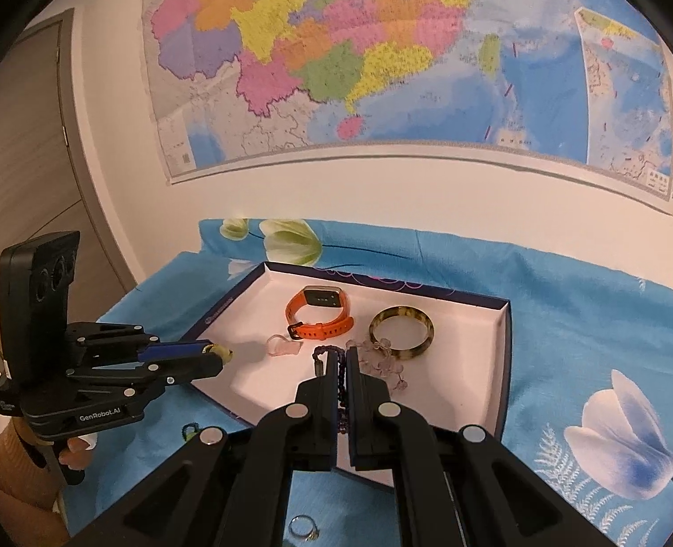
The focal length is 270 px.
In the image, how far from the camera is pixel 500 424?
0.435 feet

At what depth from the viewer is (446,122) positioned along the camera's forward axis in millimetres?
240

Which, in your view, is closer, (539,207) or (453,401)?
(453,401)

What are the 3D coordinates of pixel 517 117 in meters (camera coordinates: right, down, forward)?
(0.180, -0.161, 0.195)

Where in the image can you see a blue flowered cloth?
(582, 321)

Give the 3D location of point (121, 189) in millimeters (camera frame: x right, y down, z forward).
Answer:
(-837, -342, 782)

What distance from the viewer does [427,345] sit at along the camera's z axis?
227 millimetres

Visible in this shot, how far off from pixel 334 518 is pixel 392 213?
12.85 inches

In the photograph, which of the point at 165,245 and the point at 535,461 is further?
the point at 165,245

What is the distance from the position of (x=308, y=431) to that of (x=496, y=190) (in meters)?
0.29

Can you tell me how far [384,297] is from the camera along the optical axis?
28.3 centimetres

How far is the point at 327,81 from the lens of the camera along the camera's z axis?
273 mm

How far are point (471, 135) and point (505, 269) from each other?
153 millimetres

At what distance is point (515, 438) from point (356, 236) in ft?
0.98

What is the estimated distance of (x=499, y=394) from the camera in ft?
0.53

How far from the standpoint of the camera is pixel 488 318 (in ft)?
0.77

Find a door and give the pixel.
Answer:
(32, 169)

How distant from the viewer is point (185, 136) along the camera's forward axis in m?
0.45

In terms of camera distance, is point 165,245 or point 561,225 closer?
point 561,225
